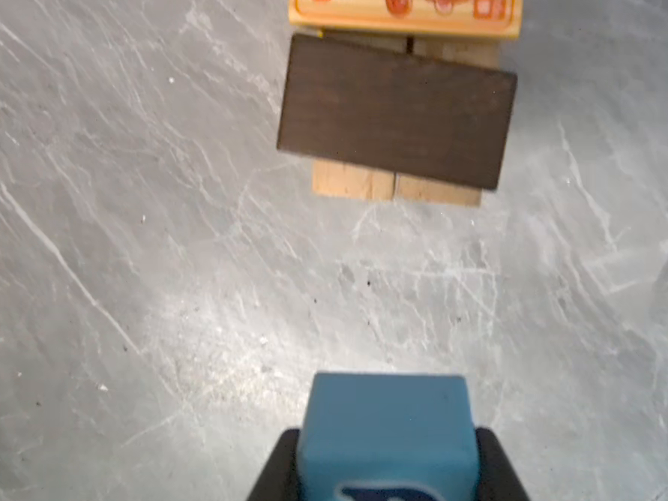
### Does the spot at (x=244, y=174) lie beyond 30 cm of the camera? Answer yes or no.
no

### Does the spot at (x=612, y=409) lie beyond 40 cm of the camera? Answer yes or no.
no

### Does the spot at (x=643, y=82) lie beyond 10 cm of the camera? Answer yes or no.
yes

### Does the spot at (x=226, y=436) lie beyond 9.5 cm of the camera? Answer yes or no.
yes

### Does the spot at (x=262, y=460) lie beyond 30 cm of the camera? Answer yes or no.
no

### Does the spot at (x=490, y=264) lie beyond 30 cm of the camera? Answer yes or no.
no

